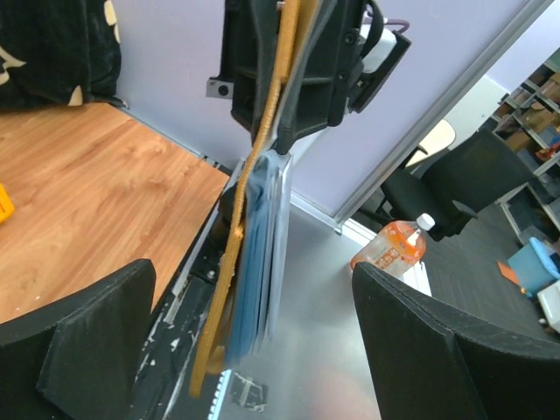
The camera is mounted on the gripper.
Query: Estimate how far from the lens the orange drink bottle at <390, 248> is. I need it in m. Number only.
Result: 0.796
Query: Estimate how far from the lens the office chair at <468, 175> is. I need it in m. Number only.
Result: 2.485
Query: Estimate how far from the lens the spot at pixel <470, 181> is. I need it in m. Number only.
Result: 2.461
Query: Estimate how far from the lens the spot at pixel <534, 333> is. I need it in m. Number only.
Result: 3.125
Query: Estimate how far from the lens the spot at pixel <158, 317> is. I need it in m. Number only.
Result: 0.543
Query: Estimate how far from the lens the spot at pixel <117, 330> is. I need it in m. Number only.
Result: 0.100
Query: the spot at pixel <348, 72> further than 0.1 meters from cam
Result: yes
